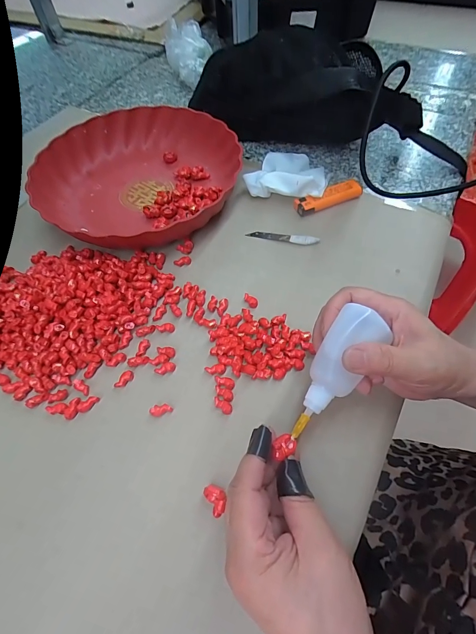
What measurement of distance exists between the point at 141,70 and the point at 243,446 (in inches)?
28.55

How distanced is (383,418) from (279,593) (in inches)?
6.00

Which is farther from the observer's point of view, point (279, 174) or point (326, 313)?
point (279, 174)

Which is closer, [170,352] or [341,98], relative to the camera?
[170,352]

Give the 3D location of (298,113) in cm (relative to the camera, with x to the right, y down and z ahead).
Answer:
(7.5, -25.2, 40.8)

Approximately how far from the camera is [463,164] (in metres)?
0.426

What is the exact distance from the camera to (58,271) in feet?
1.112

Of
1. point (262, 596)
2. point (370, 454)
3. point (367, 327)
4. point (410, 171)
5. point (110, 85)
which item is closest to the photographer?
point (262, 596)

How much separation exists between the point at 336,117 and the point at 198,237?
224 millimetres

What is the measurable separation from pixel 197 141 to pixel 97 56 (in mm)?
431

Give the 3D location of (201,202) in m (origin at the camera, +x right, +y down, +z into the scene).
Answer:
(-0.044, -0.138, 0.396)

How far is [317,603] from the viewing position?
0.162 meters

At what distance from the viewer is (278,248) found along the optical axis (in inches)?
14.66

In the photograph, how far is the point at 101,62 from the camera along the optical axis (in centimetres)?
66.7

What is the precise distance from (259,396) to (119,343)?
0.139 meters

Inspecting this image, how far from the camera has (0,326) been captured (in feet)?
1.019

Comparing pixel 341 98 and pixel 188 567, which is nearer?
pixel 188 567

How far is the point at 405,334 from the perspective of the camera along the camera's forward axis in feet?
0.753

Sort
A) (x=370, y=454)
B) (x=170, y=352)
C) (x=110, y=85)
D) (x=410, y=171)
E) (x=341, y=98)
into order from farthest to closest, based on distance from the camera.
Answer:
(x=110, y=85) > (x=410, y=171) > (x=341, y=98) > (x=170, y=352) > (x=370, y=454)

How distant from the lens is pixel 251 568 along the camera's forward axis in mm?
168

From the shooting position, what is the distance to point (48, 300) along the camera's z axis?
313mm

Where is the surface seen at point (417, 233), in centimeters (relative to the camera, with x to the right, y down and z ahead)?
(20.0, -9.3, 36.6)

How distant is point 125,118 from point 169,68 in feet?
0.854
